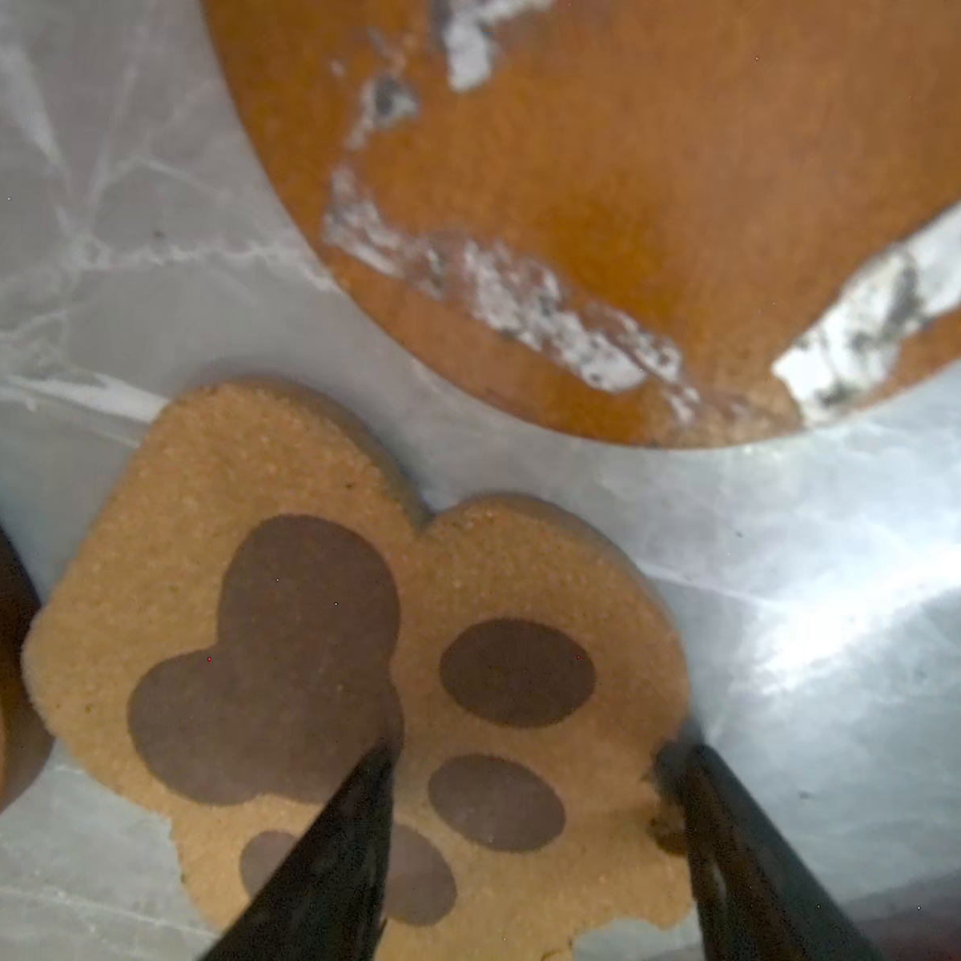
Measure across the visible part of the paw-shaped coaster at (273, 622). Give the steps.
Physical span ~ 10.9 cm
Edge pixels: (70, 567), (660, 848)
Span in the image = sqrt((660 - 70)**2 + (848 - 567)**2) = 653 px
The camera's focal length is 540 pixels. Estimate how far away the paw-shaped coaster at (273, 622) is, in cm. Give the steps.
Depth = focal length * physical span / span in the image = 540 * 10.9 / 653 = 9.0 cm
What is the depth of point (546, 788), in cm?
9.3
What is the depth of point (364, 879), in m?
0.079
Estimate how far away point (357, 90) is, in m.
0.061
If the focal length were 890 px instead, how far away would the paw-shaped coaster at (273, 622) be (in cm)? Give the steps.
Depth = focal length * physical span / span in the image = 890 * 10.9 / 653 = 14.9 cm
